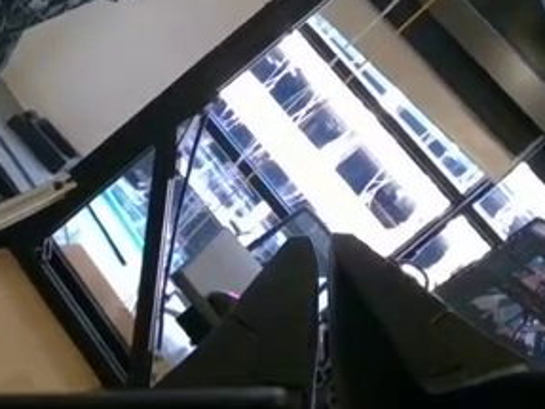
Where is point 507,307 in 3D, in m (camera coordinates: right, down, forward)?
(0.488, 0.211, 1.315)

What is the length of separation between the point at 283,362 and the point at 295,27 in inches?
25.60

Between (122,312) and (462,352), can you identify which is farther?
(122,312)

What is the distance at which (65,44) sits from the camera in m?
3.267

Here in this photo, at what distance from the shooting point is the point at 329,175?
3370mm

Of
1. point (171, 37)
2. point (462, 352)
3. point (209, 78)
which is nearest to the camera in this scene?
point (462, 352)

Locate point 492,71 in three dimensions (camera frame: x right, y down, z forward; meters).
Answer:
(1.129, -0.685, 3.148)

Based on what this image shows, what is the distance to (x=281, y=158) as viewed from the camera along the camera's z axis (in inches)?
133.78

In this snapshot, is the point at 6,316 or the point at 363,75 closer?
the point at 6,316

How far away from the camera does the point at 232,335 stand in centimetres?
6.9

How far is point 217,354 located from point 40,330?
644mm

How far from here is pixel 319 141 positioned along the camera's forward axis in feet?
11.033

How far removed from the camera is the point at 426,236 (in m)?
3.311

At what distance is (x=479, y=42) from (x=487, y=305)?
7.034 ft

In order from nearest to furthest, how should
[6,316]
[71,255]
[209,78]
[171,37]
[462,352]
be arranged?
[462,352]
[6,316]
[209,78]
[71,255]
[171,37]

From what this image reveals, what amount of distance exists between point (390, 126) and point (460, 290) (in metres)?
1.930

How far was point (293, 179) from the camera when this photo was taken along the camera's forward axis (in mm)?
3397

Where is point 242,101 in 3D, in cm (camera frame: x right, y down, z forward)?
(-17.2, -57.3, 340.5)

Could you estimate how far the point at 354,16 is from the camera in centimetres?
328.0

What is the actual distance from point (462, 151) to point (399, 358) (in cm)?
336.2

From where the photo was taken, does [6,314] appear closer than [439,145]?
Yes

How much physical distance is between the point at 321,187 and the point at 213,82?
2.721 metres

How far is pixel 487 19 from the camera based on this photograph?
123.32 inches
